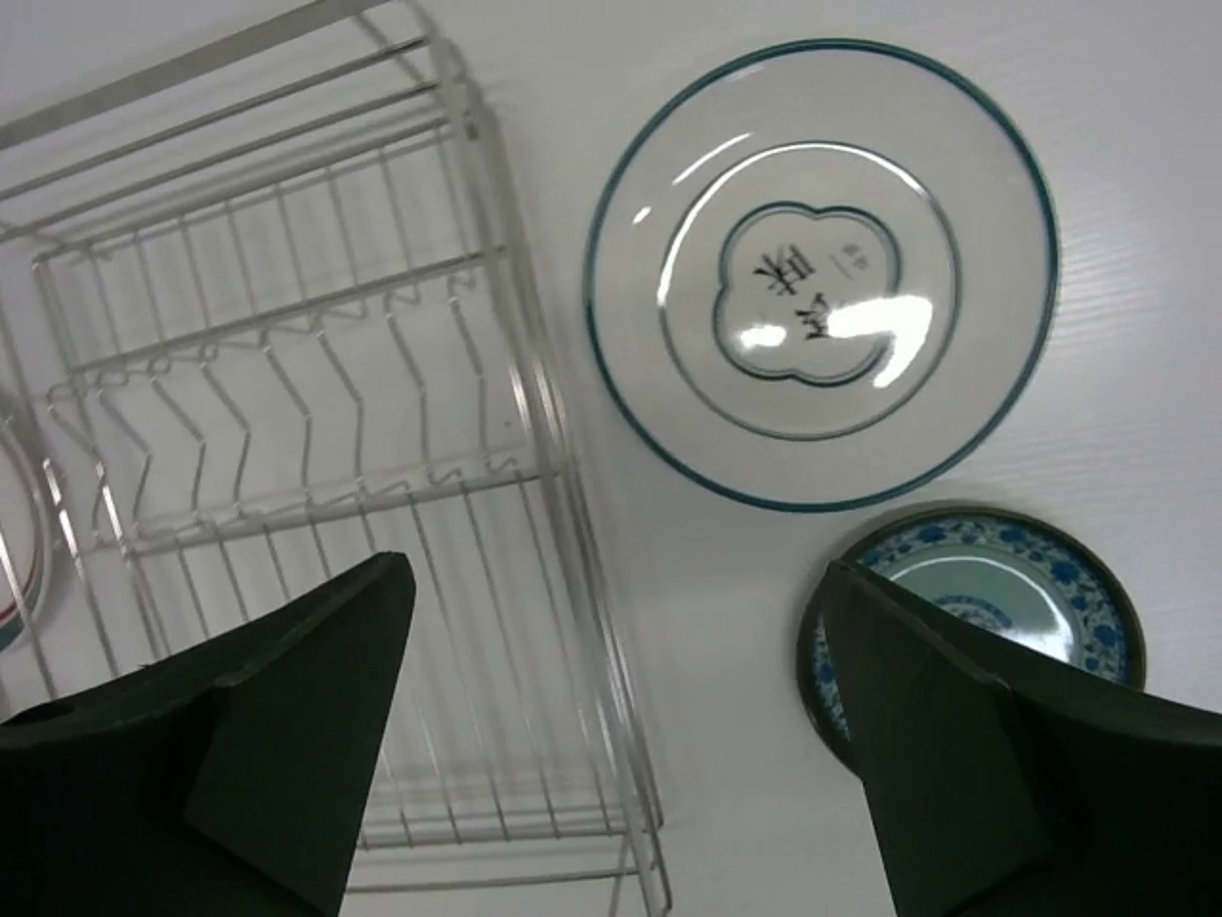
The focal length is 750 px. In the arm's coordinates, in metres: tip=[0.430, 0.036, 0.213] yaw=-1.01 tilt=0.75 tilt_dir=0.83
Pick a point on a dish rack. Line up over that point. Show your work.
Dish rack: at (273, 335)
Spot straight below the gripper: (727, 451)
Offset right in the picture ≈ -0.246 m
Offset up in the picture ≈ 0.059 m
Picture right, in the arm's axes = (cos(yaw), sin(yaw)) = (cos(-1.01), sin(-1.01)) = (0.532, -0.847)
Picture up, in the arm's axes = (-sin(yaw), cos(yaw)) = (0.847, 0.532)
Move = offset right × picture right + offset up × picture up = -0.246 × (0.532, -0.847) + 0.059 × (0.847, 0.532) = (-0.081, 0.240) m
Target = tip + move = (0.430, 0.036) + (-0.081, 0.240) = (0.349, 0.276) m
Distance to move = √((-0.081)² + 0.240²) = 0.253 m
Lined up already (within 0.02 m)? 0.253 ≥ 0.02, so no
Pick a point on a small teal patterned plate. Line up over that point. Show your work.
Small teal patterned plate: at (999, 568)
Spot straight below the gripper: (727, 451)
Offset right in the picture ≈ 0.126 m
Offset up in the picture ≈ -0.052 m
Picture right, in the arm's axes = (cos(yaw), sin(yaw)) = (cos(-1.01), sin(-1.01)) = (0.532, -0.847)
Picture up, in the arm's axes = (-sin(yaw), cos(yaw)) = (0.847, 0.532)
Move = offset right × picture right + offset up × picture up = 0.126 × (0.532, -0.847) + (-0.052) × (0.847, 0.532) = (0.023, -0.134) m
Target = tip + move = (0.430, 0.036) + (0.023, -0.134) = (0.453, -0.098) m
Distance to move = √(0.023² + (-0.134)²) = 0.136 m
Lined up already (within 0.02 m)? 0.136 ≥ 0.02, so no
